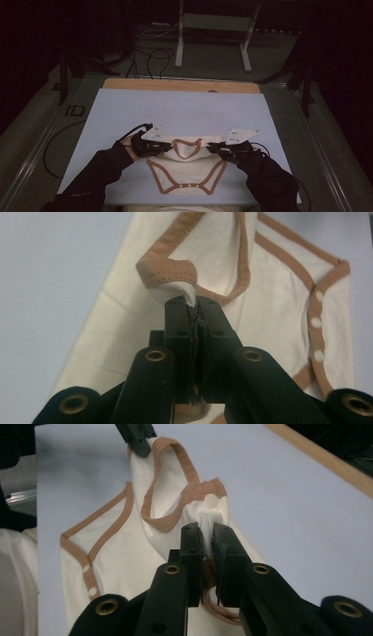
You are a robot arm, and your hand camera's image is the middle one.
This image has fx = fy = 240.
How much distance separates the camera from point (80,362)? No need to be exact.
Answer:
20 cm.
From this vantage point, how far off is point (106,225)? No need to be exact.
Answer:
27 cm.
Any idea how far point (111,378) is from point (315,223)? No need to be exact.
Answer:
26 cm.
Say the depth of point (36,236). No need to be exact.
Answer:
26 cm.
What's the depth of point (111,378) in this frame? No need to be exact.
Answer:
20 cm.
